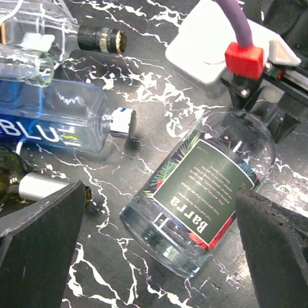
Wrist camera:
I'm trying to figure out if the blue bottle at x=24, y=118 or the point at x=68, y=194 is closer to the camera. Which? Should be the point at x=68, y=194.
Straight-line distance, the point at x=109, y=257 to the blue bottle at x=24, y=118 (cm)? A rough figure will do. My estimate is 18 cm.
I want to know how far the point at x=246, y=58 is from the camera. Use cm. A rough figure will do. Depth: 13 cm.
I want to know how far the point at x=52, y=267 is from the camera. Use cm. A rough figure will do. I'd estimate 11 cm.
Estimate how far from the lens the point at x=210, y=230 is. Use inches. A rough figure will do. I'd estimate 9 in.
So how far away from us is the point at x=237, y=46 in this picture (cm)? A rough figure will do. Somewhere near 14 cm.
